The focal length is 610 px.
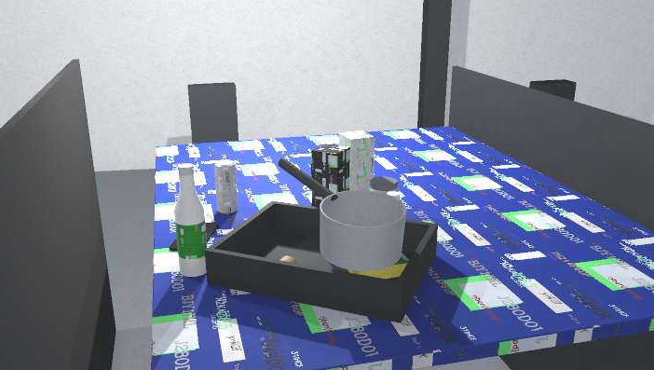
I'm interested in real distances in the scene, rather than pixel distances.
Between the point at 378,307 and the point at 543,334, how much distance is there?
28.5cm

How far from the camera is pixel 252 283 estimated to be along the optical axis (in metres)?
1.18

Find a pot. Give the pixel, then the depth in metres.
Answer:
(357, 212), 1.294 metres

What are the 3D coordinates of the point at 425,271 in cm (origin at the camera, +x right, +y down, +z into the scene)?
(20.1, 17.7, 125.0)

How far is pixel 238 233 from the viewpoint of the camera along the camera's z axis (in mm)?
1293

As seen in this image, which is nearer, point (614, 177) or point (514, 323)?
point (514, 323)

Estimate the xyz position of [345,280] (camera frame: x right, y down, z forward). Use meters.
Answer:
(0.033, 0.172, 1.100)

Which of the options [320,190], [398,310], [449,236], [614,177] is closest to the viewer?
[398,310]

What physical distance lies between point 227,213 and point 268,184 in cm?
25.6

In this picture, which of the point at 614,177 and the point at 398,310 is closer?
the point at 398,310

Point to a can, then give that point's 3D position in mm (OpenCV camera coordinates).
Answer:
(225, 186), at (-259, 5, 1557)

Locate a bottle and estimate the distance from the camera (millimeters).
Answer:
(190, 225), 1216 millimeters

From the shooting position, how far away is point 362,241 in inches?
44.73

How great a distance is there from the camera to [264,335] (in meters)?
1.05

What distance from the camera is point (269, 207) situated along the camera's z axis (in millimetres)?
1424

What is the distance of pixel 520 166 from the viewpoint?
197.2 cm

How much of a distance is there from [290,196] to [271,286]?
0.57m

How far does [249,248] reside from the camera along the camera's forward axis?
1.35m

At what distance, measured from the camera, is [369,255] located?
45.26 inches

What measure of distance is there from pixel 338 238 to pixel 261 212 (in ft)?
0.97
